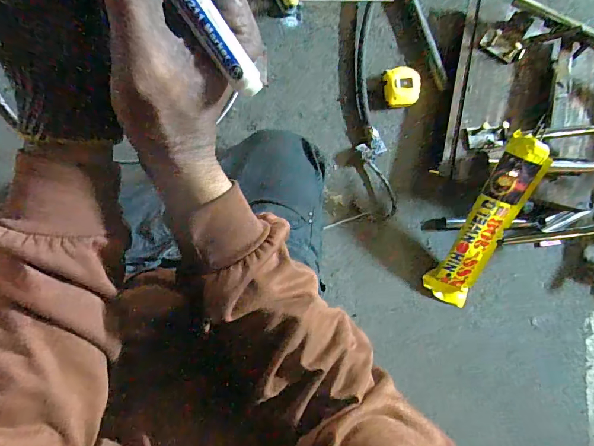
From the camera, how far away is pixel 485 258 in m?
0.690

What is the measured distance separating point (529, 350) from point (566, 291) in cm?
14.3

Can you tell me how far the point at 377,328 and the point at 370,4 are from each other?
24.30 inches

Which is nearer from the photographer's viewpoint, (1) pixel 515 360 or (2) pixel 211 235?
(2) pixel 211 235

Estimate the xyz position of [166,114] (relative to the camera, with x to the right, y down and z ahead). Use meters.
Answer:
(-0.064, -0.053, 0.190)

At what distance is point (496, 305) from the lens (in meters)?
0.769

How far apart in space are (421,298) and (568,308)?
12.39 inches

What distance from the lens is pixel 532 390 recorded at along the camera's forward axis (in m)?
0.785

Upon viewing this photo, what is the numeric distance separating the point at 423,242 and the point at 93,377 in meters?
0.626

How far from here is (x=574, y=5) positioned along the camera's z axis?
826 mm

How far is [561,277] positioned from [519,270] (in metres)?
0.096

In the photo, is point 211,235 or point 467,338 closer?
point 211,235

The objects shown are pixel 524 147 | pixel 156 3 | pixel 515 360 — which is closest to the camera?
pixel 156 3

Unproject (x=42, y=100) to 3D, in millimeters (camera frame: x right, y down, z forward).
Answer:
(-140, -67, 212)

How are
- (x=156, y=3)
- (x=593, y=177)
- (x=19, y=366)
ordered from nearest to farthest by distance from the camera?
1. (x=156, y=3)
2. (x=19, y=366)
3. (x=593, y=177)

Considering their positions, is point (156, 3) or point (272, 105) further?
point (272, 105)

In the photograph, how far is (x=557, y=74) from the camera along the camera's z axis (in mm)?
706

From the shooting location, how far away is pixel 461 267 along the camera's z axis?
2.278 ft

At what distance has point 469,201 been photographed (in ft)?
2.250

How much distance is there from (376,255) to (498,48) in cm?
44.6

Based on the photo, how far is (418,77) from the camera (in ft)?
2.387

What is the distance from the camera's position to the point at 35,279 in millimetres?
212

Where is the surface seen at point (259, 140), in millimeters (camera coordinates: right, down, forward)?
(-59, -131, 614)
